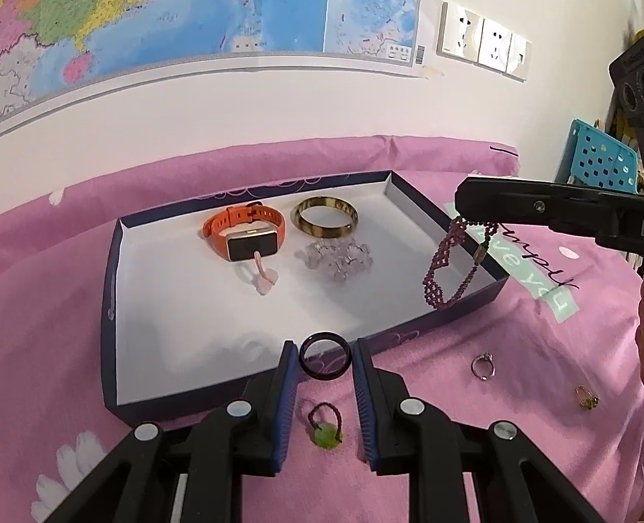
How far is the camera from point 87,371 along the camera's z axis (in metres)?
0.156

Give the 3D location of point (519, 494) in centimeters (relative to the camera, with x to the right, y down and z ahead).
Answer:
(4.1, 4.8, 4.0)

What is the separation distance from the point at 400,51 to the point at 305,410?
1.375 ft

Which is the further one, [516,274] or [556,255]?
[556,255]

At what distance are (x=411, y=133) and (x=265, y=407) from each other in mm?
449

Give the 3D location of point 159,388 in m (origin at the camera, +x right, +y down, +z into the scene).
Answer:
(-0.100, 0.077, 0.159)

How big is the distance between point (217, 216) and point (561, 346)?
0.331m

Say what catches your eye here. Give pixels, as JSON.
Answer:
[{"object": "pink cloth", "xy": [19, 329]}]

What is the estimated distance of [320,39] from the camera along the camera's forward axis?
29.1 centimetres

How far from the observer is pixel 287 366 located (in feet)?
0.328

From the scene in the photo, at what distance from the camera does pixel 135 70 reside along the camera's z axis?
0.231m

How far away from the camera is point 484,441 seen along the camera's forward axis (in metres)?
0.064

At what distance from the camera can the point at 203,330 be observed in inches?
7.73

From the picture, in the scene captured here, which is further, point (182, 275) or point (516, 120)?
point (516, 120)

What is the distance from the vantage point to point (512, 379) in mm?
183

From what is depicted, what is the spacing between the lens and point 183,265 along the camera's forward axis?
240mm

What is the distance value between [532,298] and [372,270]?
0.531 ft

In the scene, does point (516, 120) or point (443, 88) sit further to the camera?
point (516, 120)
